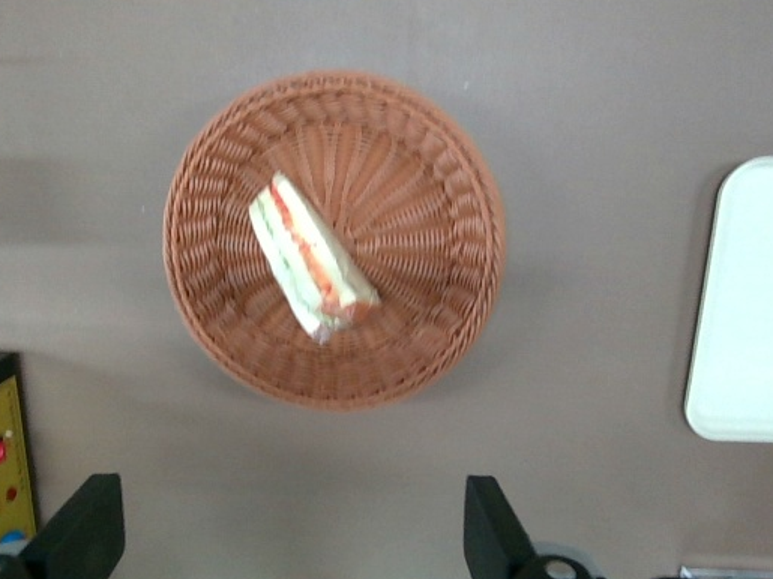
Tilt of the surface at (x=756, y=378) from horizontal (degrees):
0
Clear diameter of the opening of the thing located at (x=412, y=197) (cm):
27.4
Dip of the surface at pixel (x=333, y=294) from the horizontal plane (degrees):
36
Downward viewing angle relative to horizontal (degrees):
77
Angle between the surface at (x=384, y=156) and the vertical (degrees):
88
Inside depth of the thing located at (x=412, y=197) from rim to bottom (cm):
4.7
